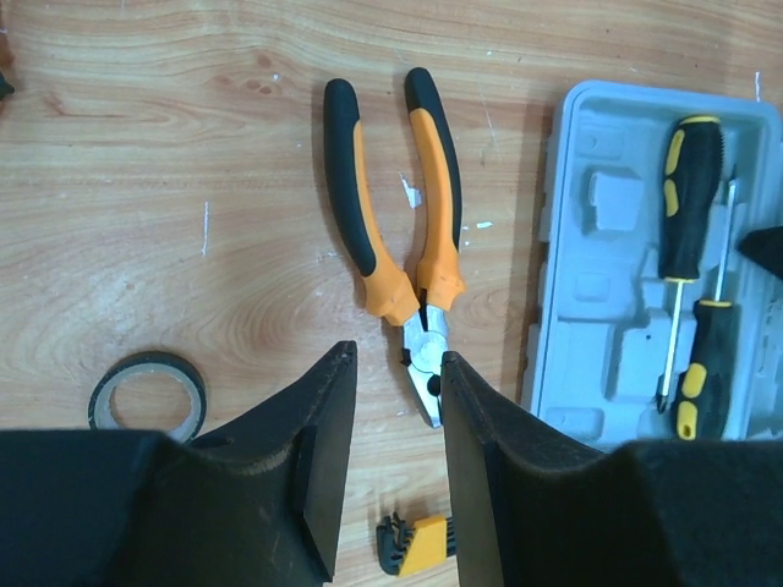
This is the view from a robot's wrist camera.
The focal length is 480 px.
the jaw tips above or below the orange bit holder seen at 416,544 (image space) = above
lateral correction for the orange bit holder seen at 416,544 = right
